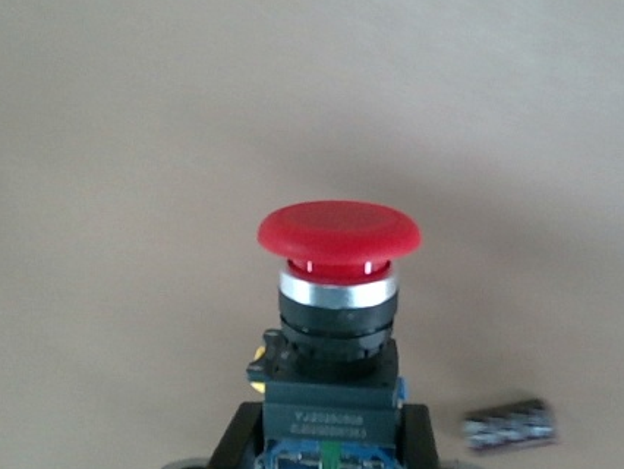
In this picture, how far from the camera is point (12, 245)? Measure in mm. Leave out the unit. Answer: 499
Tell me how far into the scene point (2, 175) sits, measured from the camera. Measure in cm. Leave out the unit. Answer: 48.6
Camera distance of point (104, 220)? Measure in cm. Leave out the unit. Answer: 47.1
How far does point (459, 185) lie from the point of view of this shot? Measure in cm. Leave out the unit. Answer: 39.0
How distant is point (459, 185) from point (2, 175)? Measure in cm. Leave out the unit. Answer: 36.6
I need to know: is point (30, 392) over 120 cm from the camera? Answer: no
